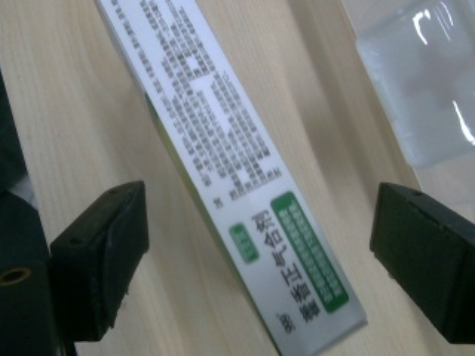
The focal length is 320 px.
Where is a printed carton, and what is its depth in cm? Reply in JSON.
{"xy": [213, 117], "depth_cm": 9.4}
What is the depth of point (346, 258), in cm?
18.9
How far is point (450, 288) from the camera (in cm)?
7.0
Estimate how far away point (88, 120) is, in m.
0.186
